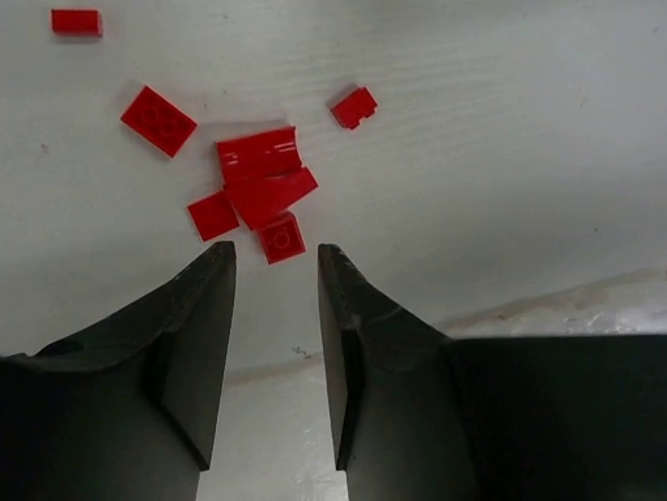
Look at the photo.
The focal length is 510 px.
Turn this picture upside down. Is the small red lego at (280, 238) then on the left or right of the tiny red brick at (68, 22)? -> Left.
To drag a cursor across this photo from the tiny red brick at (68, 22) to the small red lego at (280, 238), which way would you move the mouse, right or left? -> Right.
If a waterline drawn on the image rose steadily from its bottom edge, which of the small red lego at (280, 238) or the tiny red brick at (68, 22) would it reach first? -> The small red lego.
